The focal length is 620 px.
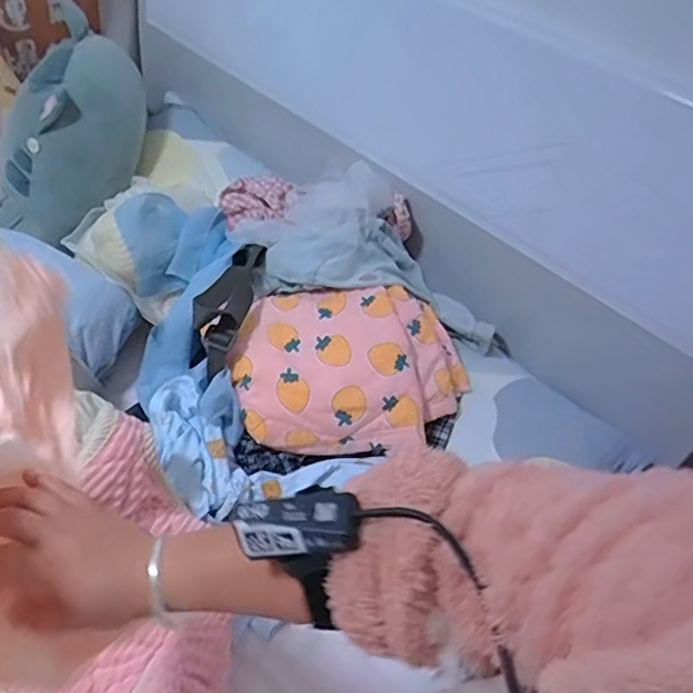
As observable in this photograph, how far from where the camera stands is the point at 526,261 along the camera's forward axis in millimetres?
1008

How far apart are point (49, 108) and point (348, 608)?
111.5cm

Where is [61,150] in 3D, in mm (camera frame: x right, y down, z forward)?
(-517, -350, 1133)

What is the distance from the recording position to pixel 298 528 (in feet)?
1.112

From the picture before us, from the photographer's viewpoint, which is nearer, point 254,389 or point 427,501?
point 427,501

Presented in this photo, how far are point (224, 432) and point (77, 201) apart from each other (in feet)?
1.859

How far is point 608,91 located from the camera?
0.888 metres

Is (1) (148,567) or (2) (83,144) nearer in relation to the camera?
(1) (148,567)

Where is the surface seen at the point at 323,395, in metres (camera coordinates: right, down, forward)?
(-0.034, 0.071, 0.866)

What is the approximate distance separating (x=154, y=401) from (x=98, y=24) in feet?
3.425

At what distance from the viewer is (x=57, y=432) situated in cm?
51.8

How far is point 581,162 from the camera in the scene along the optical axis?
90.3 centimetres

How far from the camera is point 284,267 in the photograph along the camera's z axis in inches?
39.56

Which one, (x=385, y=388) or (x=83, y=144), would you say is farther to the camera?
(x=83, y=144)

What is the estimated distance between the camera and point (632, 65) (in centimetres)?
85.2

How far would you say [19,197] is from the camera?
117.3 cm

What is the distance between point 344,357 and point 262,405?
13.6cm

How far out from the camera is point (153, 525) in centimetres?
75.9

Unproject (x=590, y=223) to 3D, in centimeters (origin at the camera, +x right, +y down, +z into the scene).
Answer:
(34.1, -16.9, 92.2)

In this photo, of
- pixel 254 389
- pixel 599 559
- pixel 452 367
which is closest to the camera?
pixel 599 559

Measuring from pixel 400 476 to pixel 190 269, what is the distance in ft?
2.780

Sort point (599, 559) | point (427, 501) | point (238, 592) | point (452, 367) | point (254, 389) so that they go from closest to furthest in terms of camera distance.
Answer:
point (599, 559) < point (427, 501) < point (238, 592) < point (254, 389) < point (452, 367)

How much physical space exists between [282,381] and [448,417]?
0.251 meters
